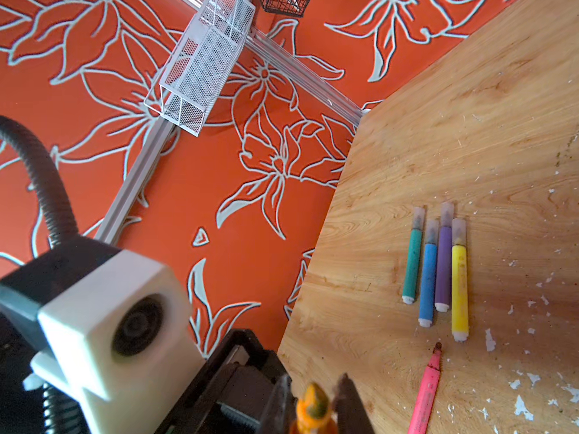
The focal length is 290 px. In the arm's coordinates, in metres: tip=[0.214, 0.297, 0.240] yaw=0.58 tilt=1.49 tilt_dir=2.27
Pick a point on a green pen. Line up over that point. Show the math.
Green pen: at (412, 269)
Spot straight below the gripper: (311, 393)
Error right in the image ≈ -0.073 m, ignoring height (the point only appears right of the landing spot because of the viewpoint)
Error up in the image ≈ 0.238 m
Image right, in the arm's axes = (cos(yaw), sin(yaw)) = (cos(0.58), sin(0.58)) = (0.836, 0.548)
Image up, in the arm's axes = (-sin(yaw), cos(yaw)) = (-0.548, 0.836)
Move = error right * image right + error up * image up = -0.073 * (0.836, 0.548) + 0.238 * (-0.548, 0.836) = (-0.191, 0.159) m
New position = tip + move = (0.214, 0.297) + (-0.191, 0.159) = (0.023, 0.456) m
Length of the move = sqrt((-0.191)^2 + 0.159^2) = 0.249 m
Lined up to begin with (within 0.02 m)? 0.249 >= 0.02, so no
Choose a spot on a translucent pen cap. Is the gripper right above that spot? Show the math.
Translucent pen cap: at (447, 209)
Spot straight below the gripper: (311, 393)
Error right in the image ≈ 0.005 m
Error up in the image ≈ 0.274 m
Image right, in the arm's axes = (cos(yaw), sin(yaw)) = (cos(0.58), sin(0.58)) = (0.836, 0.548)
Image up, in the arm's axes = (-sin(yaw), cos(yaw)) = (-0.548, 0.836)
Move = error right * image right + error up * image up = 0.005 * (0.836, 0.548) + 0.274 * (-0.548, 0.836) = (-0.146, 0.232) m
New position = tip + move = (0.214, 0.297) + (-0.146, 0.232) = (0.068, 0.529) m
Length of the move = sqrt((-0.146)^2 + 0.232^2) = 0.274 m
Lined up (within 0.02 m)? 0.274 >= 0.02, so no
